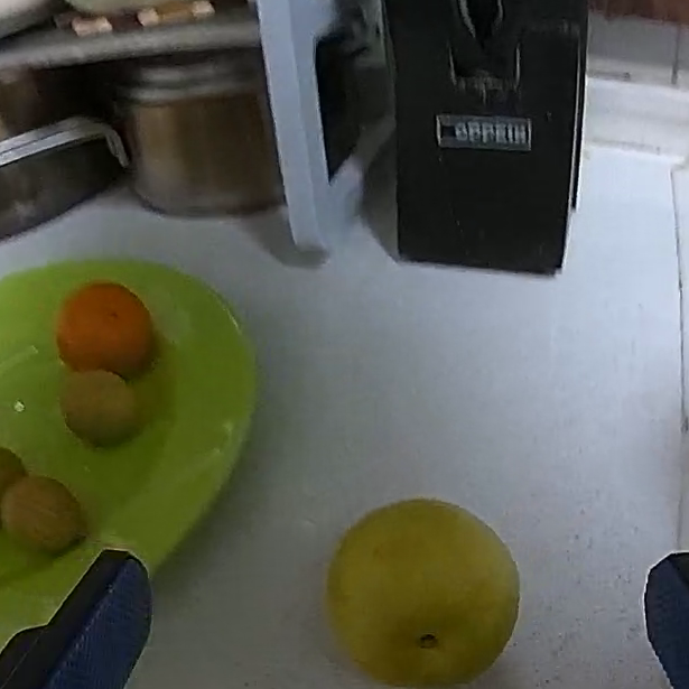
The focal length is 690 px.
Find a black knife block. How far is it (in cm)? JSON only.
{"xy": [485, 61], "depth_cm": 27.0}
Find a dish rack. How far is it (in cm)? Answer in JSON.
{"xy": [299, 87], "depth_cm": 27.0}
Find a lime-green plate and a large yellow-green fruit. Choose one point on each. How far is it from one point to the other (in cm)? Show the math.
Lime-green plate: pixel (205, 419), depth ≈ 24.0 cm
Large yellow-green fruit: pixel (424, 595), depth ≈ 15.6 cm
Offset in the image plane ≈ 8.3 cm
Depth offset = 24.0 − 15.6 = 8.4 cm
Distance = √(offset in the image plane² + depth offset²) = √(8.3² + 8.4²) = 11.8 cm
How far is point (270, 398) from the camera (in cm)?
27.0
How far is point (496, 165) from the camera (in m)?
0.30
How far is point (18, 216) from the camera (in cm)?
38.8
